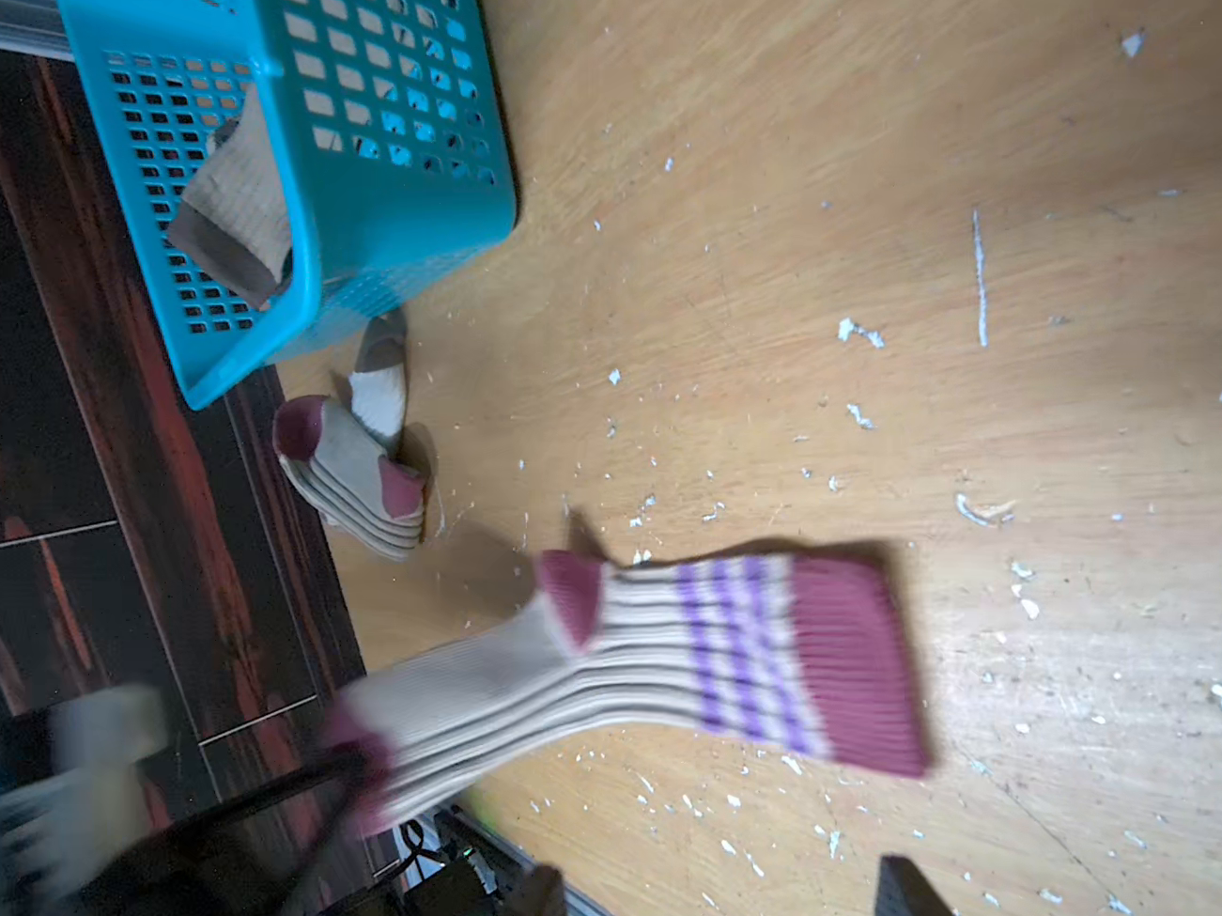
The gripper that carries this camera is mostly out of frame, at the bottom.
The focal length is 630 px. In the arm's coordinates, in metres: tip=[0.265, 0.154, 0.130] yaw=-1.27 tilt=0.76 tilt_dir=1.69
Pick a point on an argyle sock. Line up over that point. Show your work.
Argyle sock: at (759, 649)
Where the gripper would land: (1007, 616)
Error right in the image ≈ -0.086 m
Error up in the image ≈ -0.041 m
Image right, in the arm's axes = (cos(yaw), sin(yaw)) = (cos(-1.27), sin(-1.27)) = (0.296, -0.955)
Image up, in the arm's axes = (-sin(yaw), cos(yaw)) = (0.955, 0.296)
Move = error right × image right + error up × image up = -0.086 × (0.296, -0.955) + (-0.041) × (0.955, 0.296) = (-0.065, 0.070) m
Goal = tip + move = (0.265, 0.154) + (-0.065, 0.070) = (0.200, 0.224) m
Length of the move = √((-0.065)² + 0.070²) = 0.096 m
Lined up before moving (within 0.02 m)? 0.096 ≥ 0.02, so no
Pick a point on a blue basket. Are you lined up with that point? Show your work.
Blue basket: at (364, 54)
Where the gripper would land: (1007, 616)
Error right in the image ≈ -0.217 m
Error up in the image ≈ 0.156 m
Image right, in the arm's axes = (cos(yaw), sin(yaw)) = (cos(-1.27), sin(-1.27)) = (0.296, -0.955)
Image up, in the arm's axes = (-sin(yaw), cos(yaw)) = (0.955, 0.296)
Move = error right × image right + error up × image up = -0.217 × (0.296, -0.955) + 0.156 × (0.955, 0.296) = (0.085, 0.253) m
Goal = tip + move = (0.265, 0.154) + (0.085, 0.253) = (0.350, 0.407) m
Length of the move = √(0.085² + 0.253²) = 0.267 m
Lined up (within 0.02 m)? 0.267 ≥ 0.02, so no
